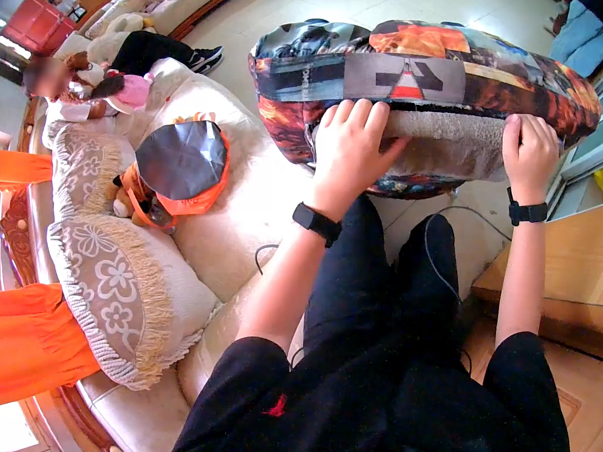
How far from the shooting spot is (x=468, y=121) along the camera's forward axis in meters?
0.242

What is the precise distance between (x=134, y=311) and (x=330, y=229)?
58.9cm

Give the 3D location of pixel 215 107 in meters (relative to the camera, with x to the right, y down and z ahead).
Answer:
(-0.351, -0.488, 0.933)

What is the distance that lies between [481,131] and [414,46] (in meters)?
0.131

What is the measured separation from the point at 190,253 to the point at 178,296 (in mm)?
247

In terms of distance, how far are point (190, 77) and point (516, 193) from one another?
1347 mm

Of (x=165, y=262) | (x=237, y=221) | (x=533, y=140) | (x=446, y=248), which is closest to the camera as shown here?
(x=533, y=140)

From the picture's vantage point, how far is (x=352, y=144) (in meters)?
0.264

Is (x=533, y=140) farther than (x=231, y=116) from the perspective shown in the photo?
No

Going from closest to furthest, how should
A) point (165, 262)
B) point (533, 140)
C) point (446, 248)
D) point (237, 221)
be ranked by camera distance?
point (533, 140)
point (446, 248)
point (165, 262)
point (237, 221)

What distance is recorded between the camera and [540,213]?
0.235 metres

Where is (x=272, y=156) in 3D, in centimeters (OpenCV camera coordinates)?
(-9.2, -22.2, 80.0)

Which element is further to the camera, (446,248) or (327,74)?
(446,248)

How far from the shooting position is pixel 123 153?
0.948m

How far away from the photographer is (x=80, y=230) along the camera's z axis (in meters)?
0.626

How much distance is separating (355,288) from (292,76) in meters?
0.403

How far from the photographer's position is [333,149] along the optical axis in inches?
11.10

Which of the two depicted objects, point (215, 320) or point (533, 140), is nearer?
point (533, 140)

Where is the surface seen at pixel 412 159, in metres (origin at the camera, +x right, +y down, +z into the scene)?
(0.158, -0.098, 0.337)

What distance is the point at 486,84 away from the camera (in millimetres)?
219

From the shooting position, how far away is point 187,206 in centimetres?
81.5

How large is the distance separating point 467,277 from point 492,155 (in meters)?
0.885

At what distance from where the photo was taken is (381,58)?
0.248 metres
